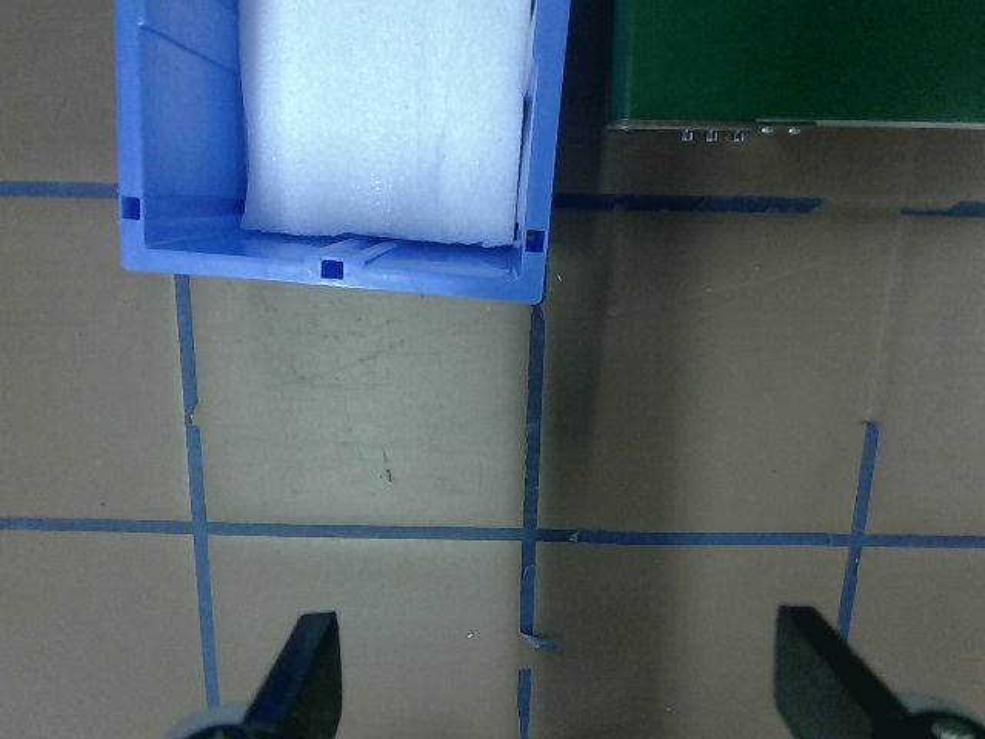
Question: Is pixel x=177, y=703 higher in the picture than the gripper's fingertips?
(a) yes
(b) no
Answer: b

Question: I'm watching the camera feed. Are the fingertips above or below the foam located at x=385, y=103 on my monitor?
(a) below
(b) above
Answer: a

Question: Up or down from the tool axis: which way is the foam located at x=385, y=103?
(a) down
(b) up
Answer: b

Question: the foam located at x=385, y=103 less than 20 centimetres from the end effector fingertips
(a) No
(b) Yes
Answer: a

